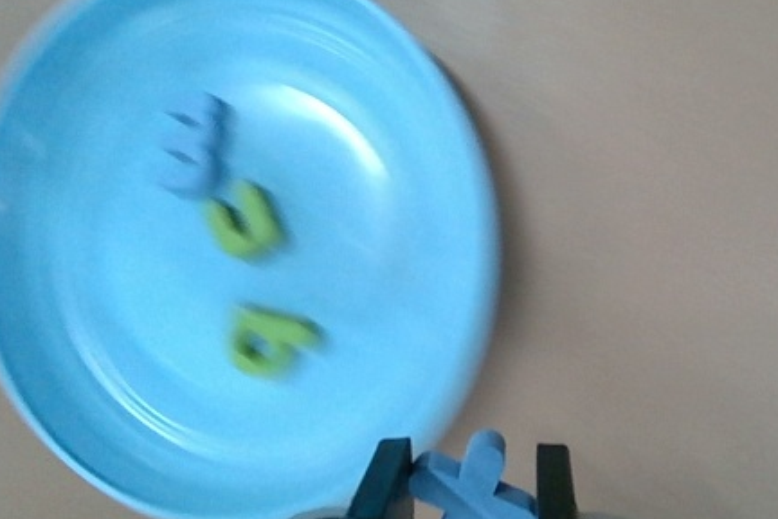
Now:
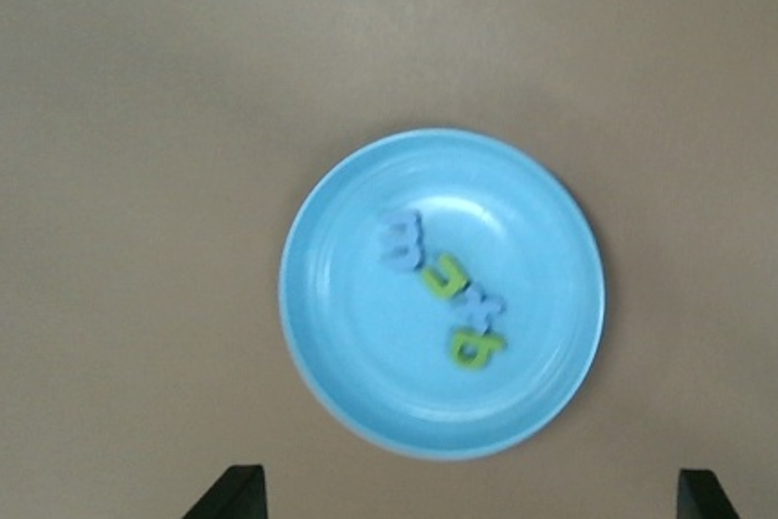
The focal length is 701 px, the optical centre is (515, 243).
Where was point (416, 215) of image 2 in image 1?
[218, 105]
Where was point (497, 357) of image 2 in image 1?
[302, 365]
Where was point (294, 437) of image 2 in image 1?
out of view
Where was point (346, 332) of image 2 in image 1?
[80, 279]
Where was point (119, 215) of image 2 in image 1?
out of view
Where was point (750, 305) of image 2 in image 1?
[744, 365]
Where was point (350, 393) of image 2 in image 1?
[59, 379]
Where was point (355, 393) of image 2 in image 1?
[68, 380]
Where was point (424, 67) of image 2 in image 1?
out of view
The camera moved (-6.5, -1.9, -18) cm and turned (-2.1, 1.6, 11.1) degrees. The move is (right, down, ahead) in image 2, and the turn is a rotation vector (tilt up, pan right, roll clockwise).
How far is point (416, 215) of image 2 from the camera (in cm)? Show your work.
Match in image 1: (218, 105)
Lens distortion: small
With the camera's turn undone = (218, 105) rotated by (2.1, -1.6, -11.1) degrees = (169, 139)
Disparity in x = 169 - 416 = -247 px
Pixels from centre = 169 - 515 = -346 px
Depth = (focal length * move right - pixels from centre * move ahead) / disparity = (701 * (-6.5) - (-346) * (-18)) / (-247) = (-4556.5 - 6228) / (-247) = -10784.5 / (-247) = 43.7 cm
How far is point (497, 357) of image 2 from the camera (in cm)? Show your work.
Match in image 1: (302, 365)
Lens distortion: small
With the camera's turn undone = (302, 365) rotated by (2.1, -1.6, -11.1) degrees = (307, 380)
Disparity in x = 307 - 497 = -190 px
Pixels from centre = 307 - 515 = -208 px
Depth = (focal length * move right - pixels from centre * move ahead) / disparity = (701 * (-6.5) - (-208) * (-18)) / (-190) = (-4556.5 - 3744) / (-190) = -8300.5 / (-190) = 43.7 cm
